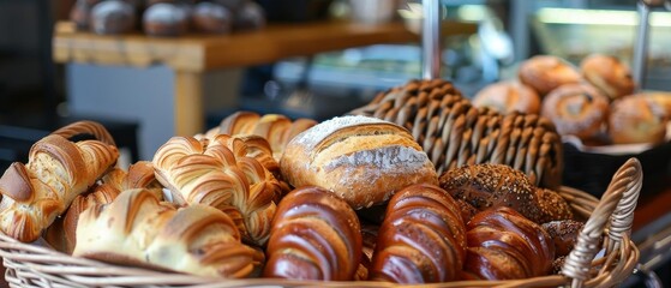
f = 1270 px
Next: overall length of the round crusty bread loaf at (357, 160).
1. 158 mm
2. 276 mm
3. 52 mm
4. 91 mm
1. 158 mm
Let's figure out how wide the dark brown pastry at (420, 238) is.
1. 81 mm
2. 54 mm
1. 81 mm
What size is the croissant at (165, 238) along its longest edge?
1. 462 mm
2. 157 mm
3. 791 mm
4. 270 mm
2. 157 mm
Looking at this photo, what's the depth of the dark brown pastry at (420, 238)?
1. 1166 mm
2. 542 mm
1. 1166 mm
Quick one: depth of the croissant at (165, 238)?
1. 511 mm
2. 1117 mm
2. 1117 mm
